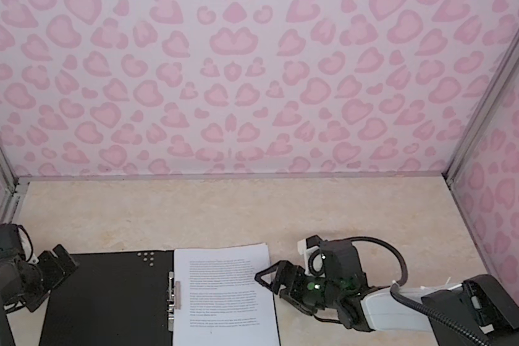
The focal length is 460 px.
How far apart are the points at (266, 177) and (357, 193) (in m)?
0.24
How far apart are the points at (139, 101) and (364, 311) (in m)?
0.69
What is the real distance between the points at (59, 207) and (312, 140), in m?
0.67
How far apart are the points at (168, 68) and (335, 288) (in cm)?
59.2
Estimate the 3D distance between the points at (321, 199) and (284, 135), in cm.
19.0
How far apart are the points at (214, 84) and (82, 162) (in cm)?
41.8
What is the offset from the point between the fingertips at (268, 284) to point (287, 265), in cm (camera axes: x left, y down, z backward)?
-2.6, -4.9, 8.3
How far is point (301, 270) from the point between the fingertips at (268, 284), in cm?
10.7
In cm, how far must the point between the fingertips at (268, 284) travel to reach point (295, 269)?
11.0
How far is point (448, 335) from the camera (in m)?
0.53
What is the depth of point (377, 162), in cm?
123.6
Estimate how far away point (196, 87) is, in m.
1.06
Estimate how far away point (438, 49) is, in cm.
99.5
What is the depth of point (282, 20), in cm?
95.3
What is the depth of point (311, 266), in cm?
87.8
